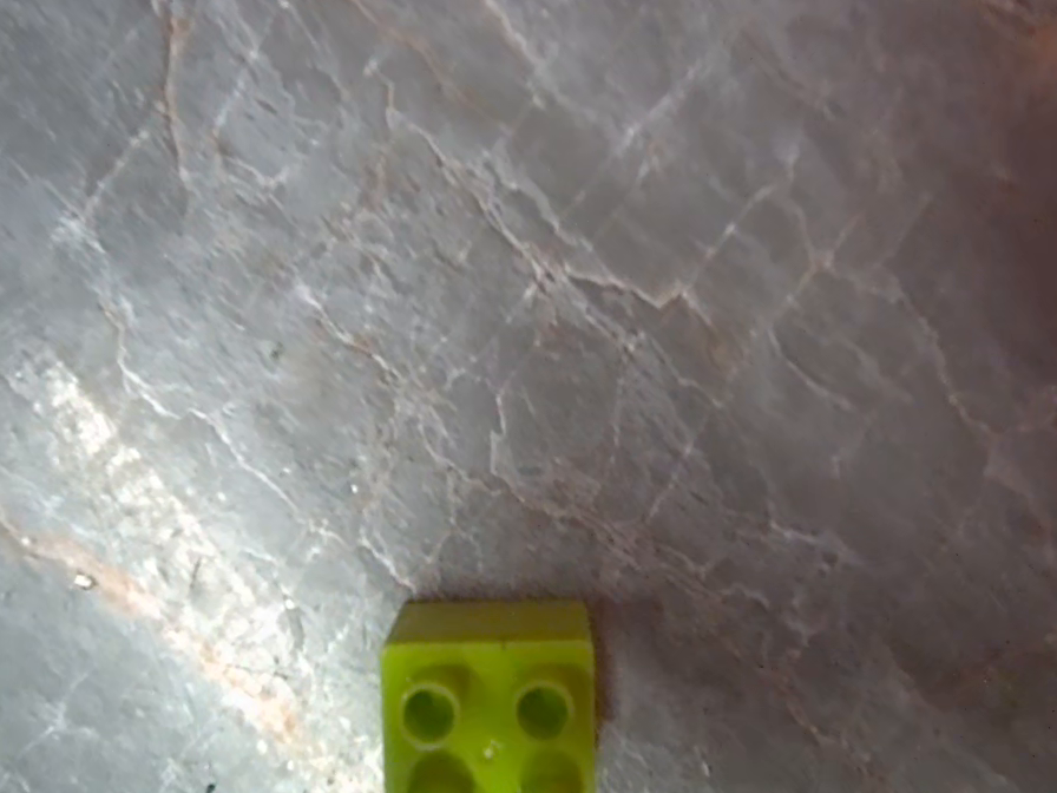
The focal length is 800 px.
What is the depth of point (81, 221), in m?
0.13
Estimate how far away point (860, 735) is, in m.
0.14
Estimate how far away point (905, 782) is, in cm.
13.8
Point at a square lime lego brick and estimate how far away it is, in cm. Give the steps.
Position in the image: (486, 670)
Endpoints: (383, 732), (594, 729)
Span in the image = √((594 − 383)² + (732 − 729)²) = 211 px
True span ≈ 3.1 cm
Distance = focal length × true span ÷ span in the image = 800 × 3.1 ÷ 211 = 11.8 cm
